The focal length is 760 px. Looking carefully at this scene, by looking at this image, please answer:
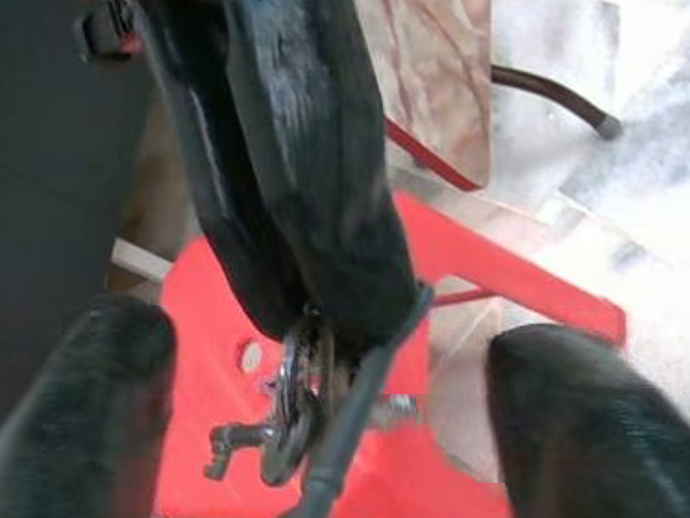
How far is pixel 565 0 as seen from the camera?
3.677 ft

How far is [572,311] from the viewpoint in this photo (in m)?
0.79

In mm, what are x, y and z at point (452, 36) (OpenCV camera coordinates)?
(107, -226, 794)

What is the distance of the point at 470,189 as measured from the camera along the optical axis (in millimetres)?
781

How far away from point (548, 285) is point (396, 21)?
29.1cm

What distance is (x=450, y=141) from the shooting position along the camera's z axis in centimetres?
74.5

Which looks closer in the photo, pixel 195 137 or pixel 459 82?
pixel 195 137

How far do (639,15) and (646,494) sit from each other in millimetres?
1089

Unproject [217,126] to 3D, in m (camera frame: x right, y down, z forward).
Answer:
(-0.023, -0.023, 0.132)

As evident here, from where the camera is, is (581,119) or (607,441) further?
(581,119)

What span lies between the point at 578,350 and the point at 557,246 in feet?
3.04

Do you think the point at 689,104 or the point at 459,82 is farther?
the point at 689,104

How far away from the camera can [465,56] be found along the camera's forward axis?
0.81 meters

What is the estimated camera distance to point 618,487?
71 mm

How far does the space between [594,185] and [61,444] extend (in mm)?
983

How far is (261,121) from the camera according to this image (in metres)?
0.11

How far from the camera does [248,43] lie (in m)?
0.11

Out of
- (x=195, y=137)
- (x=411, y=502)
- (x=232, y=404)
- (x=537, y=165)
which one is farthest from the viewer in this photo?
(x=537, y=165)

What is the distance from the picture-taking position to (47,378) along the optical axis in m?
0.08

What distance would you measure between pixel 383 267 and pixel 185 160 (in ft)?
0.14

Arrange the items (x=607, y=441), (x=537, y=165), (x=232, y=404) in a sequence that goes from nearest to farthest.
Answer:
1. (x=607, y=441)
2. (x=232, y=404)
3. (x=537, y=165)

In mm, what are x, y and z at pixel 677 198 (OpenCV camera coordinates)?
(384, -68, 916)
